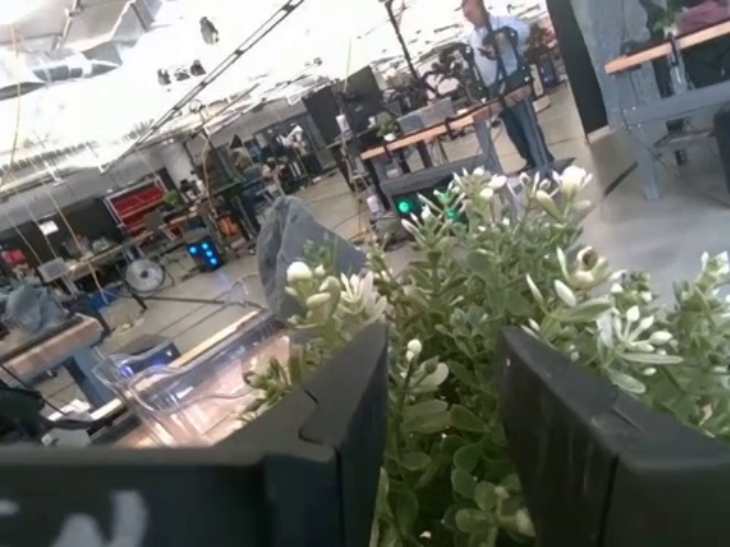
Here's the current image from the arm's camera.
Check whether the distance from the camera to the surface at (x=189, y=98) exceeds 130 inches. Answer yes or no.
Yes

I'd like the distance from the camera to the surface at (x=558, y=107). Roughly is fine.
I'd estimate 4.79 meters.

